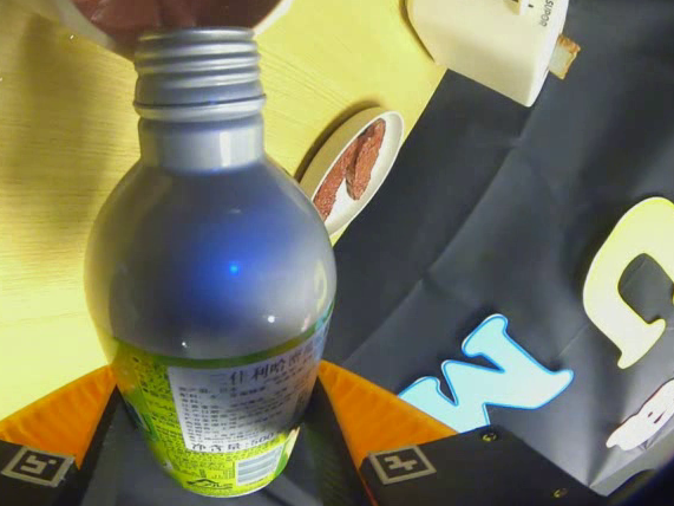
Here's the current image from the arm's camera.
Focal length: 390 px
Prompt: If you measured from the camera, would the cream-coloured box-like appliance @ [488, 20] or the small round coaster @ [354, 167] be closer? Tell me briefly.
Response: The cream-coloured box-like appliance is closer.

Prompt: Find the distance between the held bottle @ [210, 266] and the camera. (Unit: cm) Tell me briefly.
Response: That's 7.2 centimetres.

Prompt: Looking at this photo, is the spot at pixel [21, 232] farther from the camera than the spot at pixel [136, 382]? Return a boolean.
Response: True

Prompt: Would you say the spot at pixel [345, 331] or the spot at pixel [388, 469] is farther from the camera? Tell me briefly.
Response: Probably the spot at pixel [345, 331].

